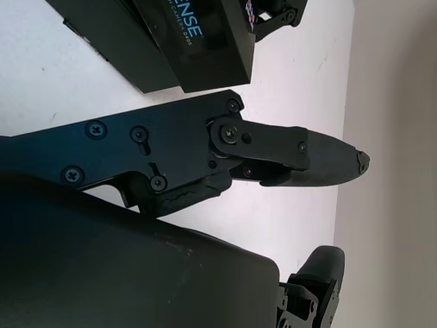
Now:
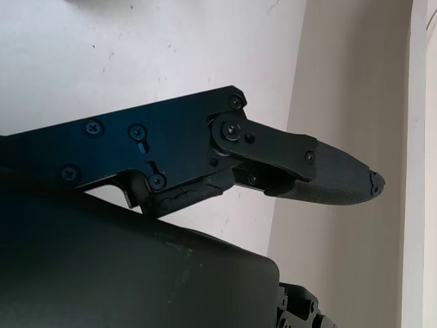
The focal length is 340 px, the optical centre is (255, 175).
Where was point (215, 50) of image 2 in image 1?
[272, 115]
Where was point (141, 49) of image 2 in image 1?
hidden
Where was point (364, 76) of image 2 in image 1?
[415, 121]
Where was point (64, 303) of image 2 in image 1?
on the gripper
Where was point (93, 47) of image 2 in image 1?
hidden
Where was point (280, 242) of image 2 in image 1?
[339, 303]
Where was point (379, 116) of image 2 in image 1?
[436, 163]
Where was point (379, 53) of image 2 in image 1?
[429, 97]
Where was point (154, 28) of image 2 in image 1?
hidden
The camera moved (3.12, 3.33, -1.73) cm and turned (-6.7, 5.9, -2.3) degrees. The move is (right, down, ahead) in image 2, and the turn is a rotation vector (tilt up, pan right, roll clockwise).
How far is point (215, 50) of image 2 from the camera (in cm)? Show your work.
Same point in image 1: (272, 115)
Lens distortion: small
Corrected for the turn = (272, 115) rotated by (6.7, -5.9, 2.3) degrees = (240, 73)
Disparity in x = 240 − 215 = 25 px
Pixels from centre = 240 − 255 = -15 px
Depth = (focal length × move right − pixels from centre × move ahead) / disparity = (340 × 3.12 − (-15) × (-1.73)) / 25 = (1060.8 − 25.95) / 25 = 1034.85 / 25 = 41.4 cm
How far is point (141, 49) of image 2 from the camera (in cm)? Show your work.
Same point in image 1: hidden, so can't triangulate
Depth ≈ 28.4 cm
